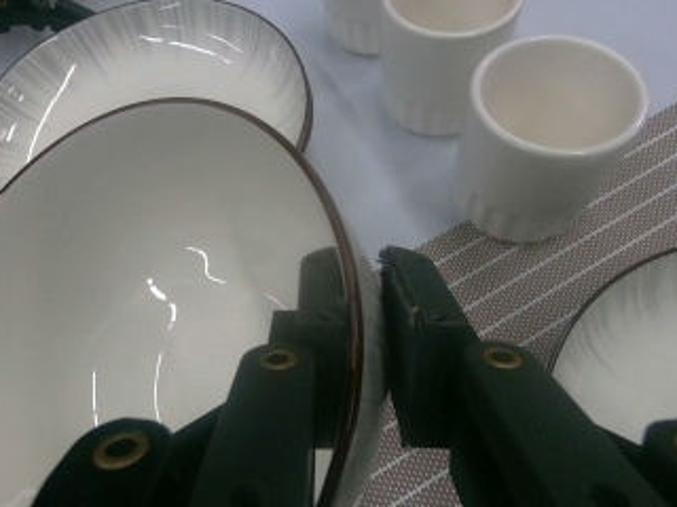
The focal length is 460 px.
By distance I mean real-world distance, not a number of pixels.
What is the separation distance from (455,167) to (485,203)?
0.025 m

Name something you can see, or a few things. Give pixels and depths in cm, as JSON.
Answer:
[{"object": "wide ribbed plate", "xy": [134, 87], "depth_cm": 27.5}]

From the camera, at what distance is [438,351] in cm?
7.3

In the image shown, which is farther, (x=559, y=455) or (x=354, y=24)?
(x=354, y=24)

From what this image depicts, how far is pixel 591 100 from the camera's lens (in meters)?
0.190

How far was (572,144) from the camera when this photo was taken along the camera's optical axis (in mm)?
207

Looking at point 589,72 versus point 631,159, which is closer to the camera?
point 589,72

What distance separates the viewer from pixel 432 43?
7.76 inches

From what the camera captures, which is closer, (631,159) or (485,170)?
(485,170)

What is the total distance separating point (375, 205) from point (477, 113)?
78 mm

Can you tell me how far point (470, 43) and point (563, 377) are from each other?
0.455ft

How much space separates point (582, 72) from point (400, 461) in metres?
0.173

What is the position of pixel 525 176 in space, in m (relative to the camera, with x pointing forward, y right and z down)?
(0.175, 0.070, -0.029)

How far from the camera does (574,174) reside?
0.557ft

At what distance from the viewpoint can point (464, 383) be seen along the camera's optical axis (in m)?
0.067

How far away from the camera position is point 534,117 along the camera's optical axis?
0.212 m

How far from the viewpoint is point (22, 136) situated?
0.249 metres

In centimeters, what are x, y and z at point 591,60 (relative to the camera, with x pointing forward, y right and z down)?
(18.5, 9.9, -7.6)
